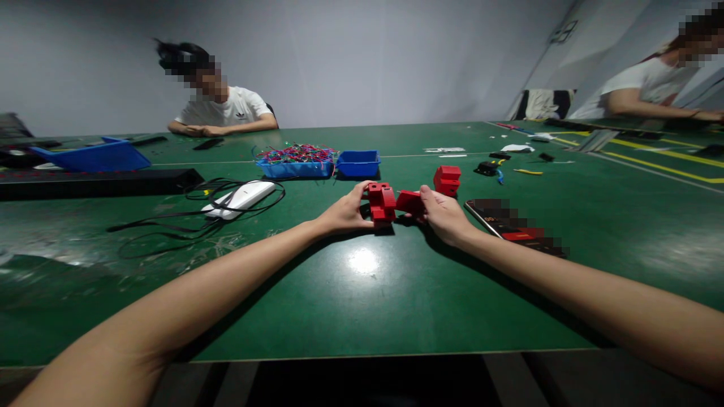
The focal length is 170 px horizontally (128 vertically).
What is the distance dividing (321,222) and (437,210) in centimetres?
18.2

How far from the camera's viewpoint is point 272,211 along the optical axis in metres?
0.375

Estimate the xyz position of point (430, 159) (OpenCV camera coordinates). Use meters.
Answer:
(0.255, -0.172, 0.600)

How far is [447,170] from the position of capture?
381 millimetres

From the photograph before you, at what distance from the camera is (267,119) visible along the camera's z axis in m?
1.120

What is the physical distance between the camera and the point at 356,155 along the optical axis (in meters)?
0.534

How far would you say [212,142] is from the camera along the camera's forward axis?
2.944 ft

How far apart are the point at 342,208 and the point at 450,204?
17.1 cm

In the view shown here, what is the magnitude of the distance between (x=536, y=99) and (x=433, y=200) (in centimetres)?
234.1

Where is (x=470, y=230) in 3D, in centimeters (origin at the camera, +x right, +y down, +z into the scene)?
(15.5, 6.2, 23.7)

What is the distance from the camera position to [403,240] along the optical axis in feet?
0.976

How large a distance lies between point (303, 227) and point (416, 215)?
0.195m

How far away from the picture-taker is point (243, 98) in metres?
1.112

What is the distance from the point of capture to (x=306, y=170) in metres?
0.490

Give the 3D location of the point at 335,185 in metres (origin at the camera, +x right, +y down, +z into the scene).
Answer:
(-0.057, -0.041, 0.466)

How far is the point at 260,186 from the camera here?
42.1cm
